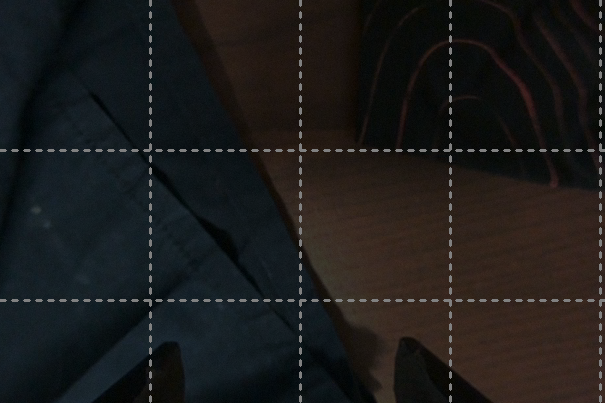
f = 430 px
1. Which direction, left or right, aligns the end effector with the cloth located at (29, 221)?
Left
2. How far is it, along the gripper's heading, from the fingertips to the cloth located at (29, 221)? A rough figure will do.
7 centimetres
